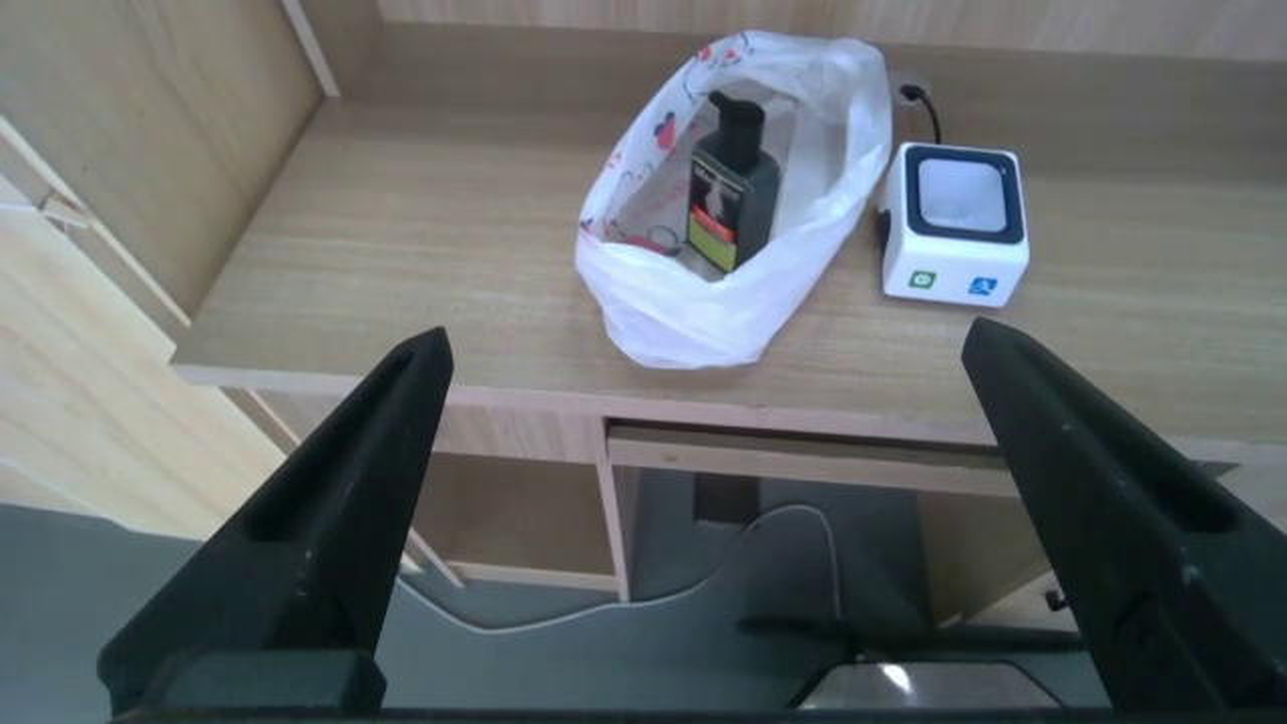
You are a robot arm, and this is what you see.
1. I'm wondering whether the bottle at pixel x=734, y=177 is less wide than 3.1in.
Yep
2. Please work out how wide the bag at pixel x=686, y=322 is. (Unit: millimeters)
165mm
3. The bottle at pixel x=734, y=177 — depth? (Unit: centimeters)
44.0cm
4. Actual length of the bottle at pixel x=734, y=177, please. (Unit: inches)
4.9in
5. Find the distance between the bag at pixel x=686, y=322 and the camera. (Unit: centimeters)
41.3cm
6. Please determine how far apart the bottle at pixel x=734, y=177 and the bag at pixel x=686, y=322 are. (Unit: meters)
0.107m
